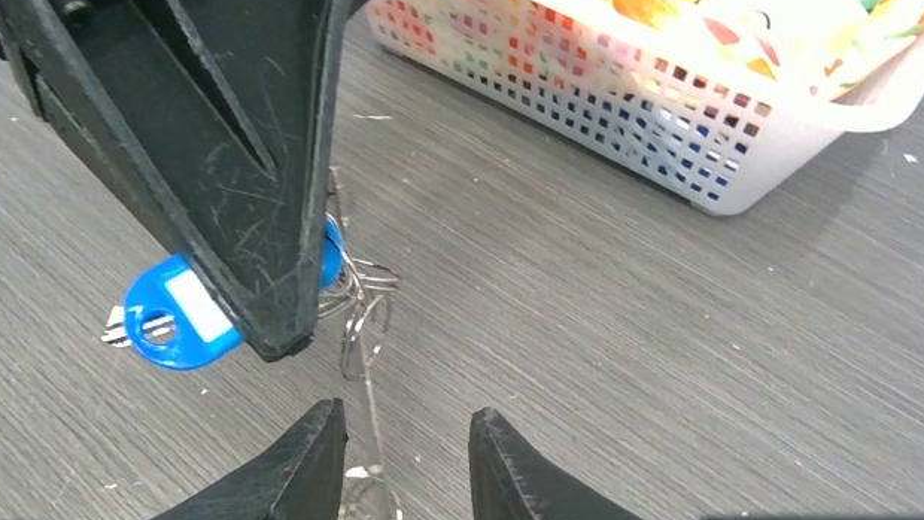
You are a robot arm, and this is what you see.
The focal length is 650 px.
> L/R offset to the bright blue tag at (164, 321) from the tips? Roughly is fine.
left by 0.05 m
> Give the depth of the bright blue tag at (164, 321) relative to the camera. Roughly is fine.
0.13 m
